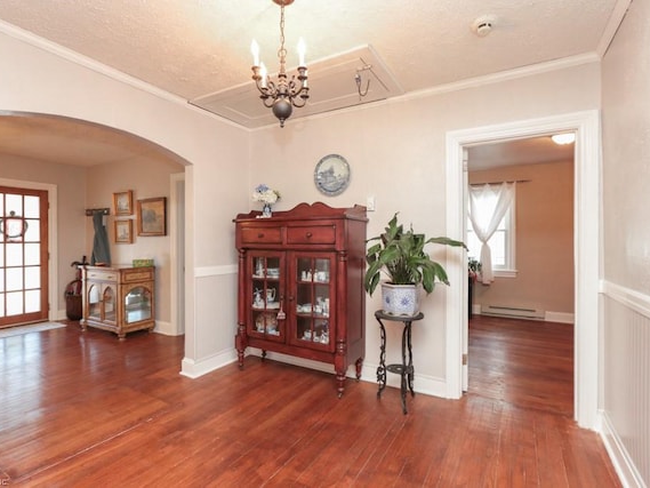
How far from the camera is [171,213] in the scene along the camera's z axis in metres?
4.37

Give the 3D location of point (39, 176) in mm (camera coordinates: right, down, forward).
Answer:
(-4226, -998, 5032)

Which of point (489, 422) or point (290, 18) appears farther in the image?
point (489, 422)

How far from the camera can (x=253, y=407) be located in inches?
95.8

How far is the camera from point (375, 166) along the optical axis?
9.41ft

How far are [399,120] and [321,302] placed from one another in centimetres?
164

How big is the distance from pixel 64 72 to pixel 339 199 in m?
2.13

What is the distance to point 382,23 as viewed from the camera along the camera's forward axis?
73.7 inches

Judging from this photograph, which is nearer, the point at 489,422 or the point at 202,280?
the point at 489,422

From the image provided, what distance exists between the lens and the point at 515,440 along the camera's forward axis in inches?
78.9

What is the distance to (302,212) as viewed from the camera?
2.97 meters

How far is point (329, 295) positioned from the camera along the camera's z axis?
266 centimetres

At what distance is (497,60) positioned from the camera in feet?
7.30

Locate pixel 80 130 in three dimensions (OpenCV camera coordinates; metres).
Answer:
(-2.64, -1.22, 3.67)

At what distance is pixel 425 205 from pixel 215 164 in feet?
6.55

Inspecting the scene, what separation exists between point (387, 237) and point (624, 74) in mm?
1539

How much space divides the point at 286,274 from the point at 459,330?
146 centimetres

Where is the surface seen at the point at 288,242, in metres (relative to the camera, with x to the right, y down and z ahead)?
(-0.31, -0.01, 2.82)

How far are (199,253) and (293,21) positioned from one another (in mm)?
2051

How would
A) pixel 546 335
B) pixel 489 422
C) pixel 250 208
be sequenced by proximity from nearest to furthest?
pixel 489 422 → pixel 250 208 → pixel 546 335

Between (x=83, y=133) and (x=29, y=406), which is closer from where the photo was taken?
(x=29, y=406)

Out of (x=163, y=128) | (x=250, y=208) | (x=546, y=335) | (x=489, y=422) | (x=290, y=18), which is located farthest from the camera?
(x=546, y=335)

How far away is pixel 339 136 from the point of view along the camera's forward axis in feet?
9.96
